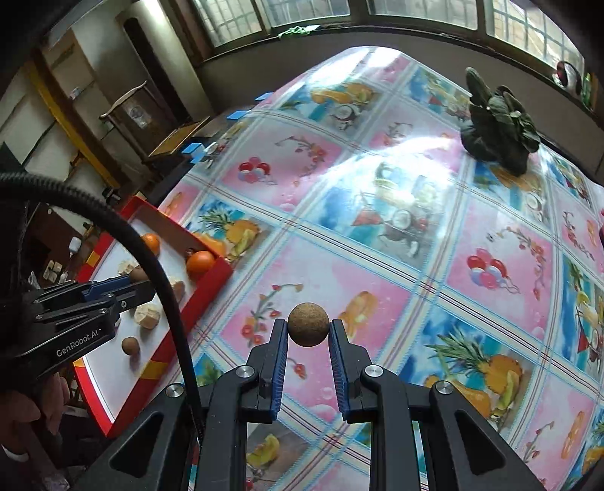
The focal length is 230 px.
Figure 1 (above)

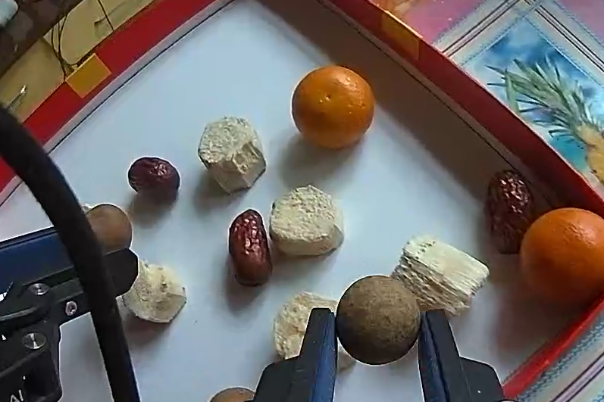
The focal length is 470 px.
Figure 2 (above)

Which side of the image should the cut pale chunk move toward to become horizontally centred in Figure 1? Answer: right
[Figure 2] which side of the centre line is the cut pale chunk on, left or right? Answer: right
